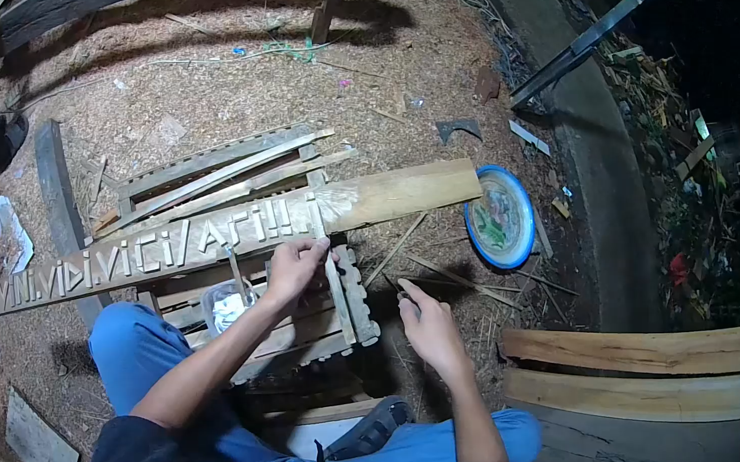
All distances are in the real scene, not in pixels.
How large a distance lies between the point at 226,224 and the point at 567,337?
39.87 inches

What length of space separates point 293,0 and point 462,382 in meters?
1.384

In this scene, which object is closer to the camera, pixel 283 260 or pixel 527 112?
pixel 283 260

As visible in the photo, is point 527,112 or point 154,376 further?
point 527,112

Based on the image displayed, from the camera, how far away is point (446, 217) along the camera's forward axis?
105.6cm

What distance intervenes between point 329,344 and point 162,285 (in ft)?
1.061

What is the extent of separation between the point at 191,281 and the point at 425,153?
0.891 metres

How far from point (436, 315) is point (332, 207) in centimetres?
23.9

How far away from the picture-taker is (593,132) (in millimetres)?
1459

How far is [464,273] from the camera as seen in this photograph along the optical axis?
1054 millimetres

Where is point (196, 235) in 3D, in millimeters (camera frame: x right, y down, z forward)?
(-278, 7, 445)

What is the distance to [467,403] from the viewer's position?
1.095 feet

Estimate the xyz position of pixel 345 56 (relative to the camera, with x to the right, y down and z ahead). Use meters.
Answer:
(-0.084, -0.690, 1.085)

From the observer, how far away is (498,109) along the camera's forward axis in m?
1.277

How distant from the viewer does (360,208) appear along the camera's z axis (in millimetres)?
517

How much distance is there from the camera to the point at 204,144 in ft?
2.898

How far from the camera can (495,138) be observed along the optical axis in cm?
121.8

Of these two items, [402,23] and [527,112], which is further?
[527,112]

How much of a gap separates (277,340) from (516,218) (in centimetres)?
105.5

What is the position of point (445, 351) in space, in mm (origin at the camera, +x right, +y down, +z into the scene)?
(98, 152, 366)

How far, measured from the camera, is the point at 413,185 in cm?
54.0

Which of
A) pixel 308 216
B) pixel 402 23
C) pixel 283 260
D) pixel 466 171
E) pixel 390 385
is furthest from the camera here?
pixel 402 23

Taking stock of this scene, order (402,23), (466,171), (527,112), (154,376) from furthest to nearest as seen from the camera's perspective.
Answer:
(527,112)
(402,23)
(466,171)
(154,376)
